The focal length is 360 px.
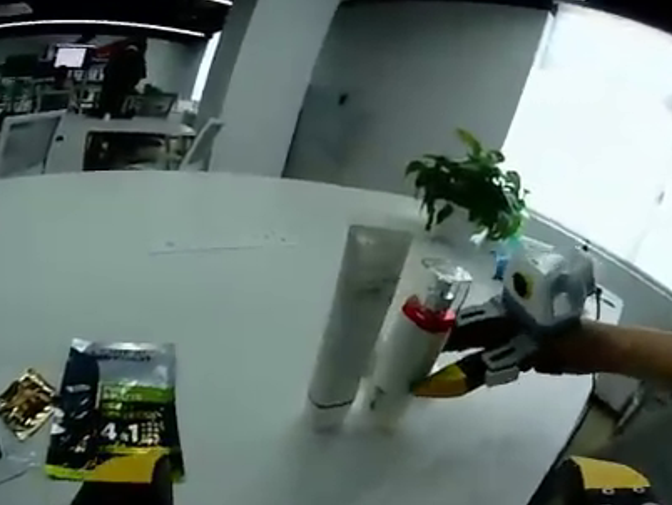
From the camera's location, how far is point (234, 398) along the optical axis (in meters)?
0.297

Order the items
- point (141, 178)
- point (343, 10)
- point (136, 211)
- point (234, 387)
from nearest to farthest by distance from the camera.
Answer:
point (234, 387), point (136, 211), point (141, 178), point (343, 10)

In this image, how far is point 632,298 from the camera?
5.429 ft

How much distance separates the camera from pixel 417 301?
27.5cm

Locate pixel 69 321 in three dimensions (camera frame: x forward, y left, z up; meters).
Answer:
(0.313, 0.306, -0.063)

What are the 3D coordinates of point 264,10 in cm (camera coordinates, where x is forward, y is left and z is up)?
(243.1, 63.6, 204.6)

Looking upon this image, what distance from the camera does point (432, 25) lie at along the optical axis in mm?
2816

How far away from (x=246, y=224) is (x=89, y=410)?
544 millimetres

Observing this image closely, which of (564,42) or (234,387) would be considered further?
(564,42)

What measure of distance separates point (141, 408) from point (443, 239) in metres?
0.980

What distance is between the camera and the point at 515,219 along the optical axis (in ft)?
3.607

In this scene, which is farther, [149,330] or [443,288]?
[149,330]

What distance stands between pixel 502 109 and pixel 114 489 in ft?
9.590

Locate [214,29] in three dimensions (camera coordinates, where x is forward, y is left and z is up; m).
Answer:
(5.108, 2.198, 4.004)

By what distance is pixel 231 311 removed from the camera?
0.426 metres

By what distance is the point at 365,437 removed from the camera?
292 millimetres

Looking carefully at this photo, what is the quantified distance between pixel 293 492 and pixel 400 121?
324.7cm

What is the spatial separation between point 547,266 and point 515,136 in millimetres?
2553

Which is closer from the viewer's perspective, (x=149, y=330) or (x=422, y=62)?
(x=149, y=330)

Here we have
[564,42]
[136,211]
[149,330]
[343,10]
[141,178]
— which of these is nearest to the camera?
[149,330]

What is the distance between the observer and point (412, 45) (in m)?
2.986

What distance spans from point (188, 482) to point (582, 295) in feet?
1.171

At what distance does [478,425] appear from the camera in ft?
1.110
